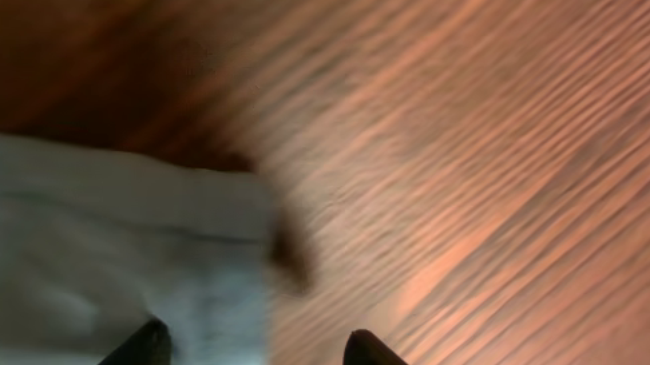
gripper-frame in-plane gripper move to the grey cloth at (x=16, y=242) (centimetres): 4.7 to the left and 2.6 up
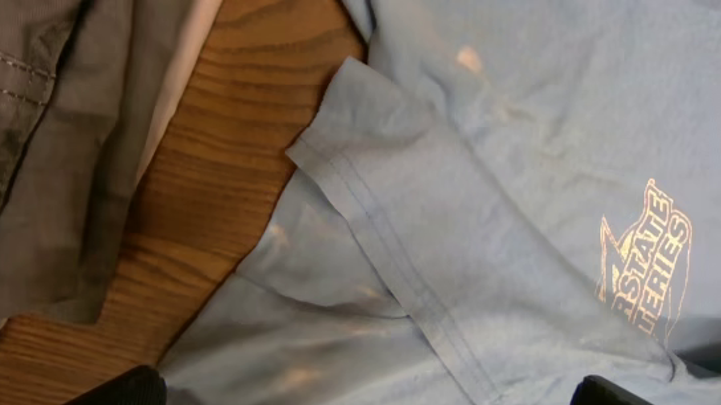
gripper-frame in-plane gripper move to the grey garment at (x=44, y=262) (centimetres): 9.9 to the left and 0.8 up
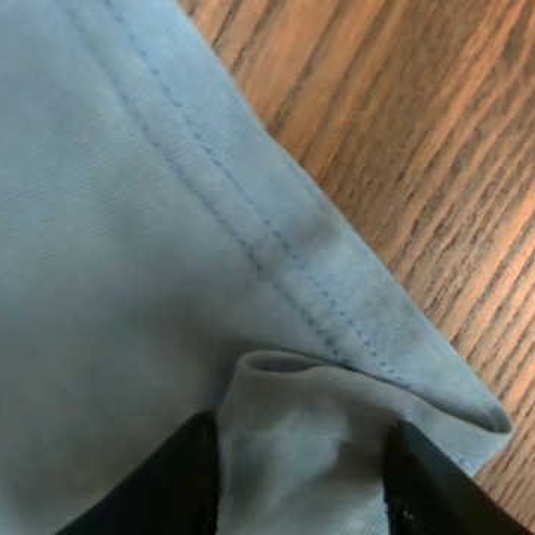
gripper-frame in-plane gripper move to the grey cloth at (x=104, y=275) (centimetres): 3.6 to the left and 3.3 up
